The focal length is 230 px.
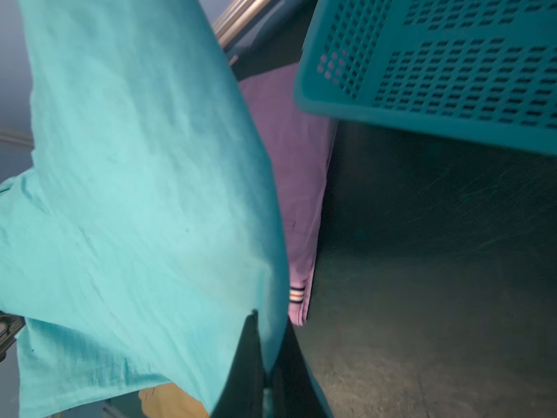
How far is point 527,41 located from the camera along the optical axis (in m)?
0.243

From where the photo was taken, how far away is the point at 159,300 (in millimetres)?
126

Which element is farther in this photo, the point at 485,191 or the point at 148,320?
the point at 485,191

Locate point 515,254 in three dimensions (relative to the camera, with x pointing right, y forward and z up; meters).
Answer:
(0.207, 0.230, -0.037)

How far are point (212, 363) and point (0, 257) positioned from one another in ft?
0.649

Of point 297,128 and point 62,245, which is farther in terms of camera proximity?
point 297,128

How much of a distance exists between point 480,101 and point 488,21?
0.272 ft

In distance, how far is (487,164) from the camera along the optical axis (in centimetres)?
24.8

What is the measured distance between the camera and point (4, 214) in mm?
153

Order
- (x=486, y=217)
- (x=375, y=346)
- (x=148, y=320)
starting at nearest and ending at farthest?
1. (x=148, y=320)
2. (x=486, y=217)
3. (x=375, y=346)

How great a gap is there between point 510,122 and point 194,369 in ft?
1.100

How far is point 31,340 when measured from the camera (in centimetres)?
19.6

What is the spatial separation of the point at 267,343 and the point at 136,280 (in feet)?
0.303

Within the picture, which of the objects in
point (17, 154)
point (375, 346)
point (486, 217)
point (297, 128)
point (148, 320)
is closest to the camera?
point (148, 320)

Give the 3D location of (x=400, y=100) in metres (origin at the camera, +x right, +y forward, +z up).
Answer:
(0.146, 0.298, 0.124)

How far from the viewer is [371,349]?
0.922 feet

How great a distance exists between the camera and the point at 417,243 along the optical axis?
0.270 metres

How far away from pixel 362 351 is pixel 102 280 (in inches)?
10.91

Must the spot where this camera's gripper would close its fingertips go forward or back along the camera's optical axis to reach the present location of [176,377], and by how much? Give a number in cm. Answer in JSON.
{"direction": "forward", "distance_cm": 5.0}

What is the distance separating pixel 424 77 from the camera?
0.945ft

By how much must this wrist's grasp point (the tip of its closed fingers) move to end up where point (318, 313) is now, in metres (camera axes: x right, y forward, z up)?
(0.060, 0.225, -0.080)

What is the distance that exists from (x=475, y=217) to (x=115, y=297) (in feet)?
1.035

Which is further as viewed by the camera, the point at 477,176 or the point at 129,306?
the point at 477,176

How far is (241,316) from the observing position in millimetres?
97

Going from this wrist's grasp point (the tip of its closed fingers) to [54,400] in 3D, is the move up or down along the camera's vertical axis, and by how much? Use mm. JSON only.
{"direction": "down", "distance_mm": 103}

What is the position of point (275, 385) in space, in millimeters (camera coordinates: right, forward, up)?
(-1, 65, -44)

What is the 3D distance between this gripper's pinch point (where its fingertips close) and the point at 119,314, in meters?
0.108
